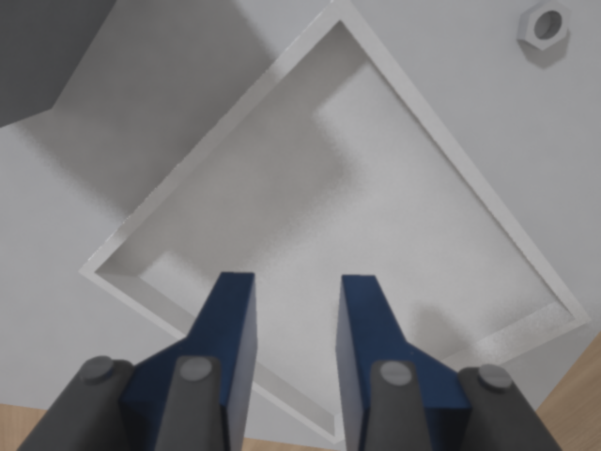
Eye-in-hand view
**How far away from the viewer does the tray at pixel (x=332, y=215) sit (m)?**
0.122 meters from the camera.

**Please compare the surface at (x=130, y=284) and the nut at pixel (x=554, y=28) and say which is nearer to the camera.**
It looks like the nut at pixel (x=554, y=28) is nearer.

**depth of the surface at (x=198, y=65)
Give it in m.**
The surface at (x=198, y=65) sits about 0.103 meters away.

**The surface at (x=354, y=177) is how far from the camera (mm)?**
115 millimeters from the camera.

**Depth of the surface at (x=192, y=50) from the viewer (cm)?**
10.1 centimeters from the camera.

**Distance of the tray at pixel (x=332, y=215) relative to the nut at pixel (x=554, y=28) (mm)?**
About 76 millimeters, straight-line.

